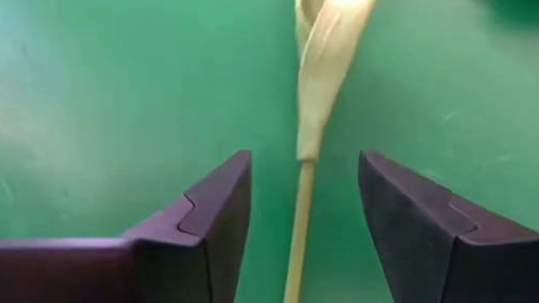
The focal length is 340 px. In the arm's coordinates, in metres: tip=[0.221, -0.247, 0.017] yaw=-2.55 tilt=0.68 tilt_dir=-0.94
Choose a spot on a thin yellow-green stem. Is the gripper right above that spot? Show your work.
Thin yellow-green stem: at (305, 190)
Going straight down, the gripper lands at: (311, 175)
Gap right in the image ≈ -0.003 m
Gap up in the image ≈ -0.006 m
Image right, in the arm's axes = (cos(yaw), sin(yaw)) = (cos(-2.55), sin(-2.55)) = (-0.830, -0.558)
Image up, in the arm's axes = (-sin(yaw), cos(yaw)) = (0.558, -0.830)
Move = gap right * image right + gap up * image up = -0.003 * (-0.830, -0.558) + (-0.006) * (0.558, -0.830) = (-0.001, 0.007) m
Goal = tip + move = (0.221, -0.247) + (-0.001, 0.007) = (0.220, -0.240) m
Length of the move = sqrt((-0.001)^2 + 0.007^2) = 0.007 m
Lined up (within 0.02 m)? 0.007 < 0.02, so yes
